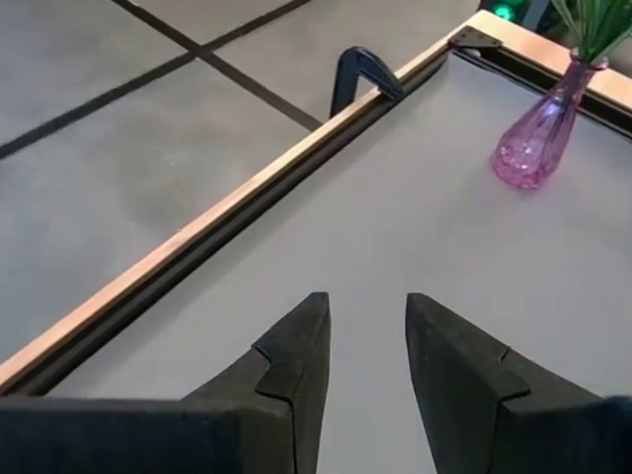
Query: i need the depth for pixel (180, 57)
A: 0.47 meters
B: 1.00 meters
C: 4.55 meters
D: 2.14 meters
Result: D
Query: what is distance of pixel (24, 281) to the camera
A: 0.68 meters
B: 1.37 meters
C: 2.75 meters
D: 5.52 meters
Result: B
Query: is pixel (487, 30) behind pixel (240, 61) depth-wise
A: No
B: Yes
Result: A
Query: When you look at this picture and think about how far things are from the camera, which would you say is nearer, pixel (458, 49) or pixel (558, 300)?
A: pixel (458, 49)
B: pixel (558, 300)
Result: B
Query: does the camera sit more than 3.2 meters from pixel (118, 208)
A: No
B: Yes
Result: A
